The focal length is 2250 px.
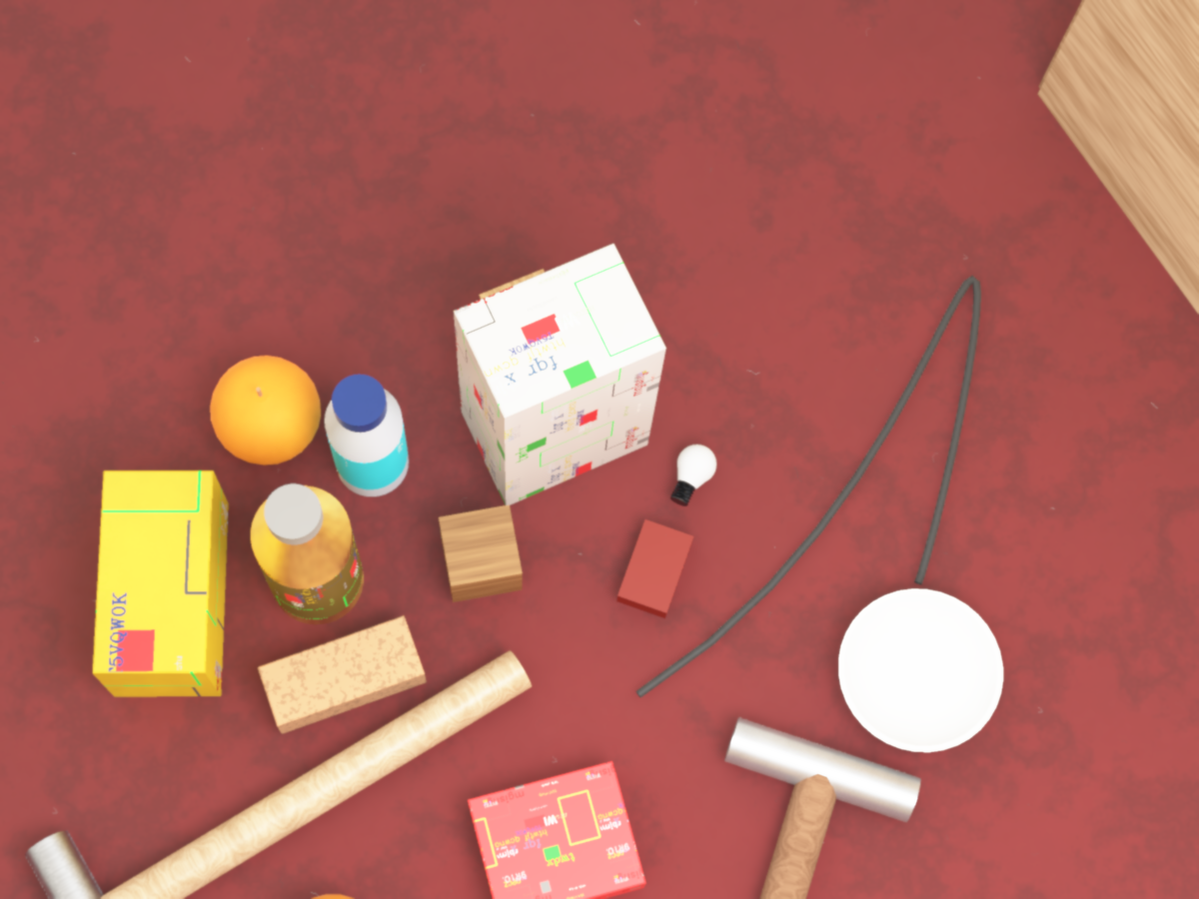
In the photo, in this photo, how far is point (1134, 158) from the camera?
1374 millimetres

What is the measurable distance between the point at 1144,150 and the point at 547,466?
1.343 ft

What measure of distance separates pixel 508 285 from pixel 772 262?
6.82 inches

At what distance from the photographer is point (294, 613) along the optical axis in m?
1.31

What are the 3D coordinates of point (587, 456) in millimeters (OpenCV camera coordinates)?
(-7, 4, 1332)

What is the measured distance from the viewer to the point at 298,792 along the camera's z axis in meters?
1.28

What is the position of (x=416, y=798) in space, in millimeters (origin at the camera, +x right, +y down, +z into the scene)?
(-106, 202, 1303)

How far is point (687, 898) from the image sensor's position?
4.237 ft

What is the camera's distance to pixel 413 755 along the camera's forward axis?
1.29 metres

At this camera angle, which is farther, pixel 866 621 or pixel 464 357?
pixel 866 621

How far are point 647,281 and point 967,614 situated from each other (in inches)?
11.24

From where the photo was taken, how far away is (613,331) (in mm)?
1200

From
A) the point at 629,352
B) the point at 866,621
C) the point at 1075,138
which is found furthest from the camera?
the point at 1075,138

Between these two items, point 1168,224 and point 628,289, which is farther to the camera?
point 1168,224

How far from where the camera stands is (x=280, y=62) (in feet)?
4.71

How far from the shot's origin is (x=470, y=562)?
1.30 meters

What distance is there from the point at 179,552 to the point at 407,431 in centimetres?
17.1
